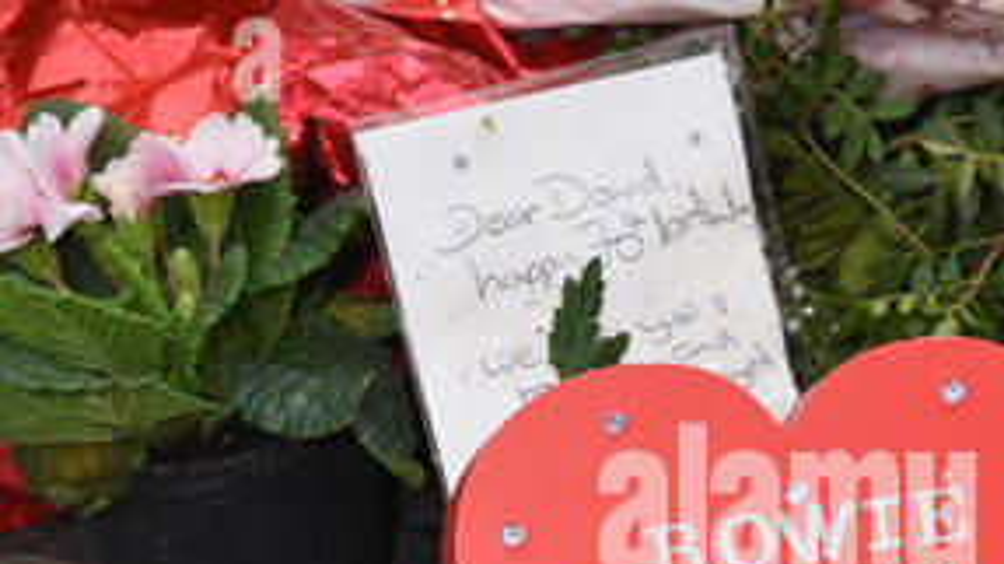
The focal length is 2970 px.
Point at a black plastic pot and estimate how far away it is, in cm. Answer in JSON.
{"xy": [246, 551], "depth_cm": 99.3}
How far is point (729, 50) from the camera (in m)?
0.999
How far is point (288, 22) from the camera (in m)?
1.015
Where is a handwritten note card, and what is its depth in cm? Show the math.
Position in the image: (557, 222)
Endpoints: (404, 306), (746, 180)
Apparent span = √((746 − 404)² + (306 − 180)²) = 364 px
Real span ≈ 12.0 cm
Depth = focal length × real span ÷ apparent span = 2970 × 12.0 ÷ 364 = 97.9 cm
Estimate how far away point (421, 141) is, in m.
0.960
